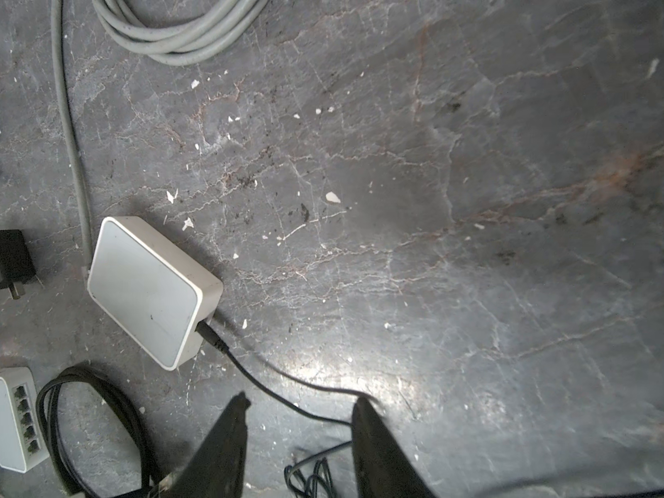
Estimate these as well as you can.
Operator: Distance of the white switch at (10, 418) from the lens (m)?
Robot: From the lens, the white switch at (10, 418) is about 0.268 m away.
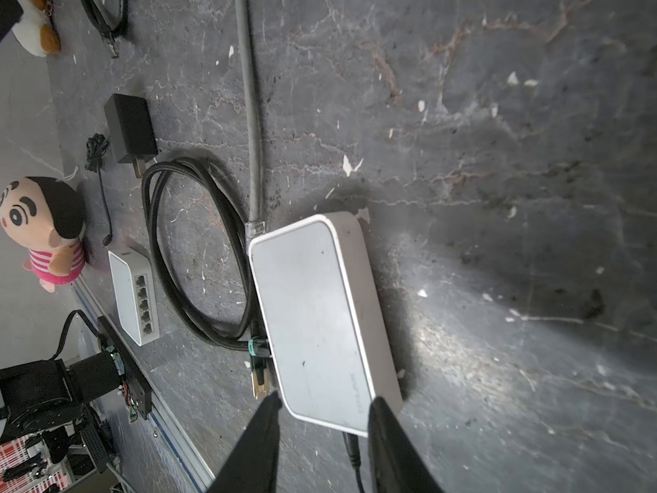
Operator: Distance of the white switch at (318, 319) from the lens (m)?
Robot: From the lens, the white switch at (318, 319) is about 0.144 m away.
